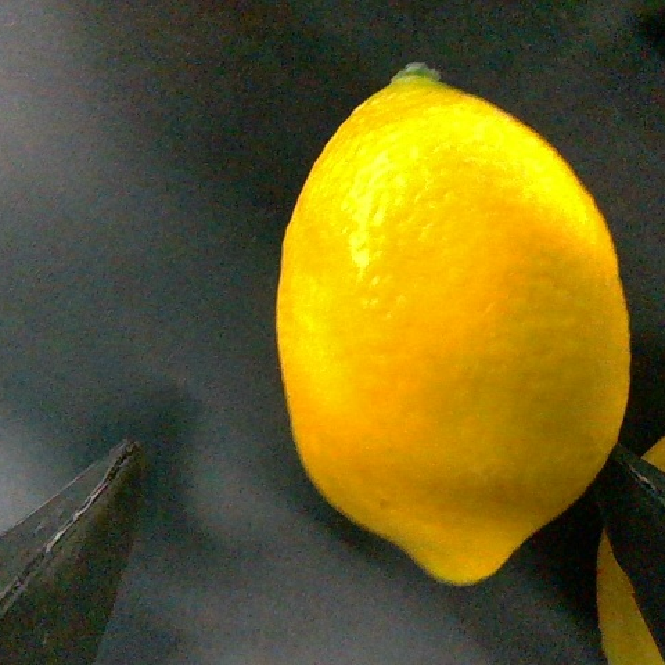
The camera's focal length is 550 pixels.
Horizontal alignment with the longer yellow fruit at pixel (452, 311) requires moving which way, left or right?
Right

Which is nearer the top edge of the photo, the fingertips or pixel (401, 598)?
The fingertips

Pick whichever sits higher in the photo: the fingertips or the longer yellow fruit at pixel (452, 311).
The longer yellow fruit at pixel (452, 311)

